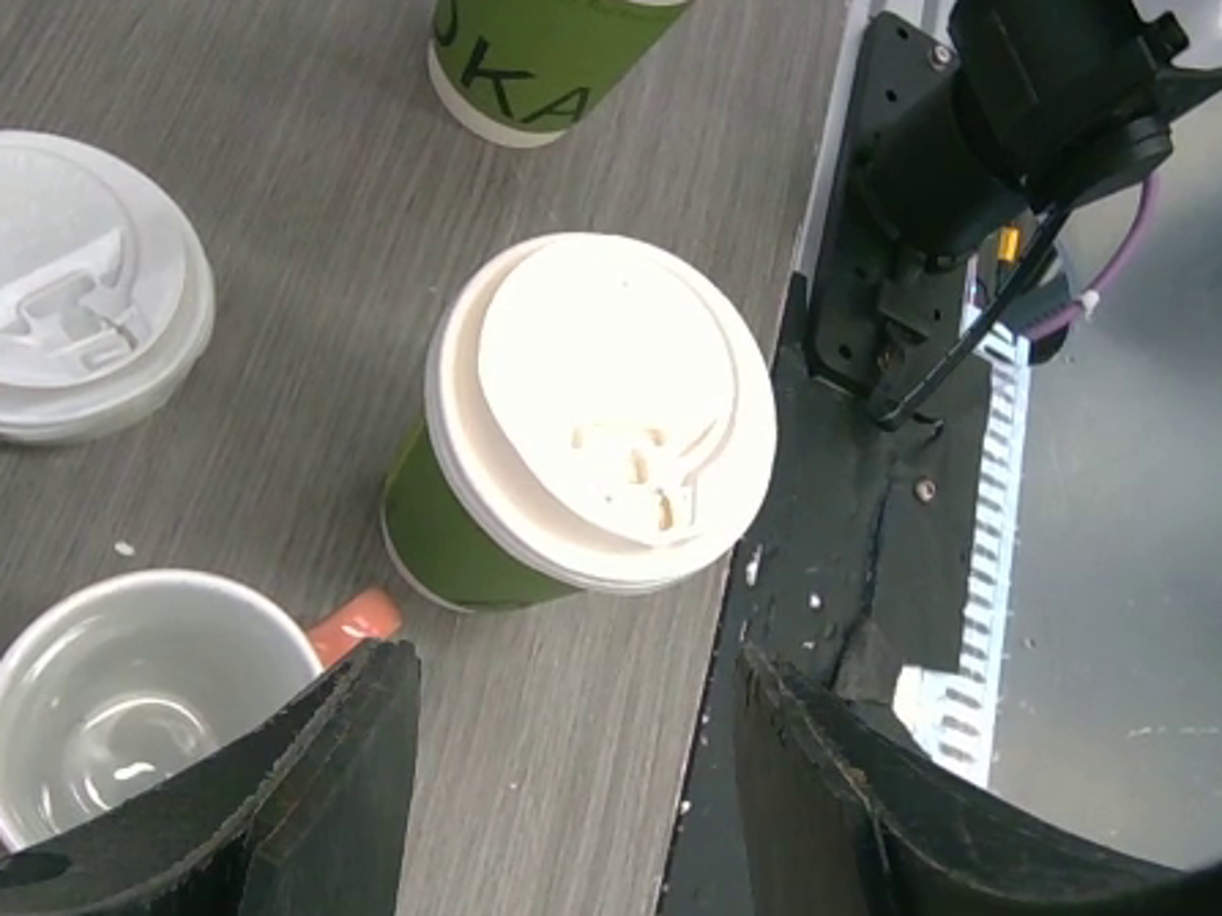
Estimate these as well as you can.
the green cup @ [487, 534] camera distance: 24.3 cm
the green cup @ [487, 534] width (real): 9.4 cm
